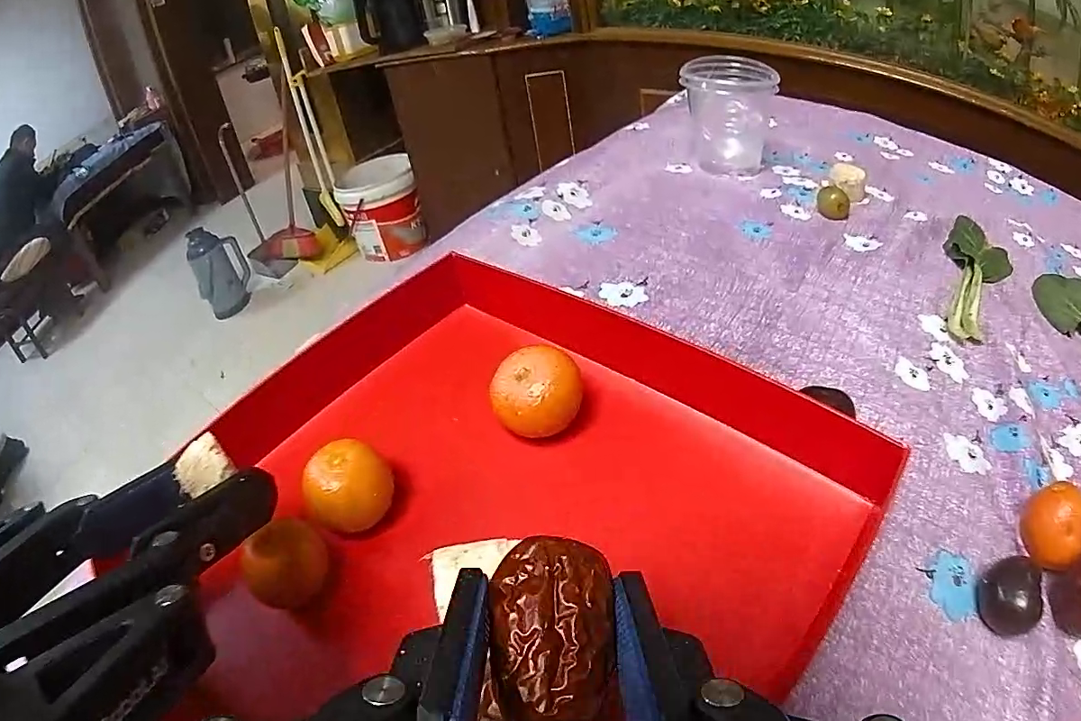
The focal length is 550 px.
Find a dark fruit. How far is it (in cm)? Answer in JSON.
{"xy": [1010, 590], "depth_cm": 13.3}
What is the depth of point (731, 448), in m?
0.209
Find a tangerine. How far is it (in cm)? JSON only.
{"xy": [534, 391], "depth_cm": 20.8}
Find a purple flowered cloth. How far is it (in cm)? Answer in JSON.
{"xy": [845, 285], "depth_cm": 27.2}
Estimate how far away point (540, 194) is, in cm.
36.1
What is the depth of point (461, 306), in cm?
29.5
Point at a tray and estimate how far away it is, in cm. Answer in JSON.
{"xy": [714, 480], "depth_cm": 20.1}
